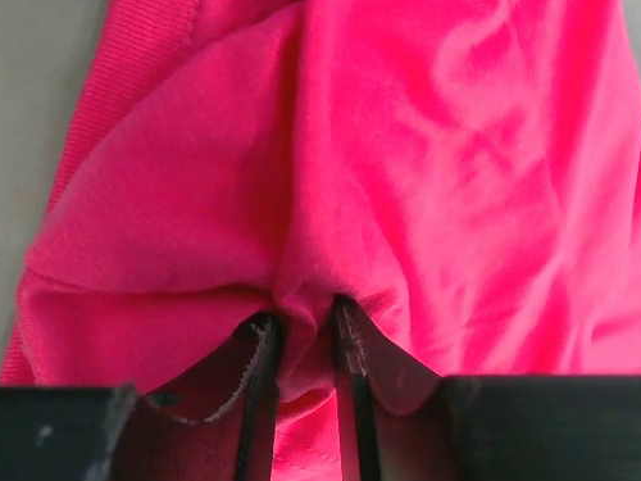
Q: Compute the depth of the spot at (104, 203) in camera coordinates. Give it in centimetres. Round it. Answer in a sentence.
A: The camera's distance to the spot at (104, 203) comes out to 11 cm.
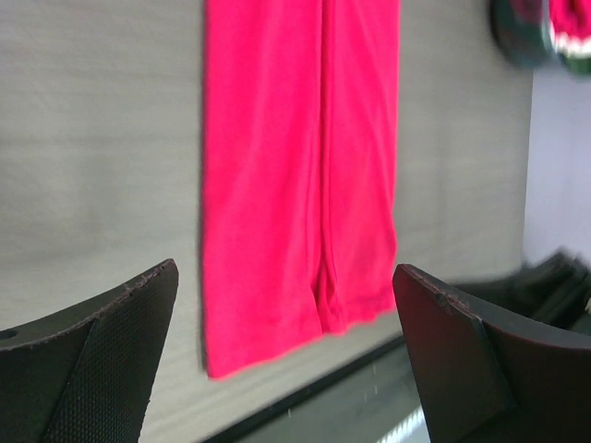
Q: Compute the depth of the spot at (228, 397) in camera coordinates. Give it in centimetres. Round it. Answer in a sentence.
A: The camera's distance to the spot at (228, 397) comes out to 29 cm.
